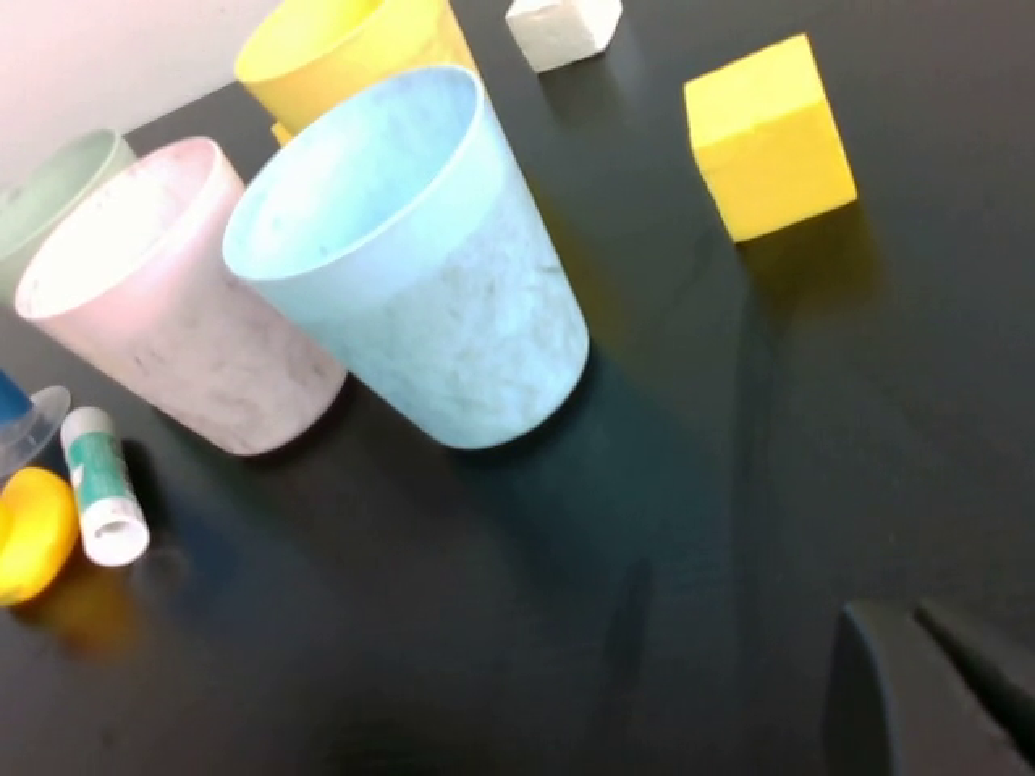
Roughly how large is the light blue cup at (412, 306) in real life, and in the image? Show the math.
True size: about 9.4 cm
Endpoints: (328, 113), (474, 448)
Size in the image = sqrt((474 - 328)^2 + (448 - 113)^2) = 365 px
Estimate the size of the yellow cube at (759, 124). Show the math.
True size: about 4.3 cm
Endpoints: (738, 60), (792, 221)
Size in the image = sqrt((792 - 738)^2 + (221 - 60)^2) = 170 px
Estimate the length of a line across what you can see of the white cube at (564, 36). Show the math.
True size: about 3.6 cm
Endpoints: (513, 36), (612, 36)
Size in the image = 612 - 513 = 99 px
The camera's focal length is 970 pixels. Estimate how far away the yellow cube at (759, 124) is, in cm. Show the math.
Distance from the camera = focal length * true size / size in the image = 970 * 4.3 / 170 = 24.5 cm
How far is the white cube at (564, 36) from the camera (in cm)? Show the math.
Distance from the camera = focal length * true size / size in the image = 970 * 3.6 / 99 = 35.3 cm
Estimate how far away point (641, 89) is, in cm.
32.8
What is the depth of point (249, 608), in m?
0.27
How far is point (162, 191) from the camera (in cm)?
30.0
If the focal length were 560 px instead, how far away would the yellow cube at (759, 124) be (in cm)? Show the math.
Distance from the camera = focal length * true size / size in the image = 560 * 4.3 / 170 = 14.2 cm
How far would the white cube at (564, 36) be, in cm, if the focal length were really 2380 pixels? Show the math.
Distance from the camera = focal length * true size / size in the image = 2380 * 3.6 / 99 = 86.5 cm
